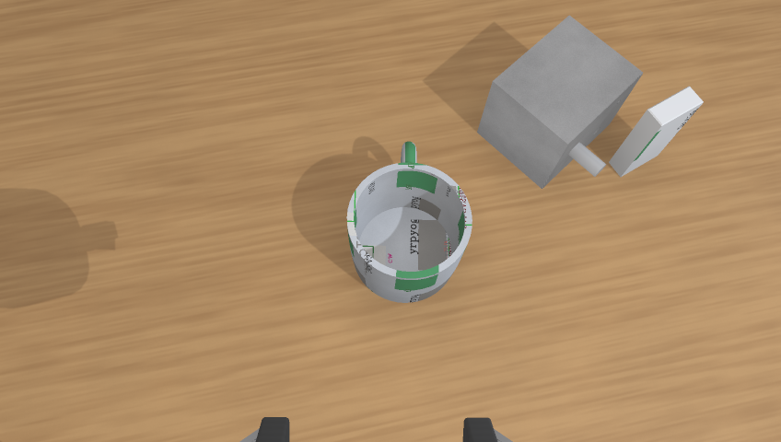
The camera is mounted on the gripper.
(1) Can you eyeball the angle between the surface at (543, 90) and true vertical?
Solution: 90 deg
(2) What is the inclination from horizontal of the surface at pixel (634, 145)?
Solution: 90 deg
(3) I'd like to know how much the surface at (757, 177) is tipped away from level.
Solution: 0 deg
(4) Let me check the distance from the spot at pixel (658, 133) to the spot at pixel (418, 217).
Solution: 17.8 centimeters
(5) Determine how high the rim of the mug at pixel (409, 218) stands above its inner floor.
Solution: 6.0 centimeters
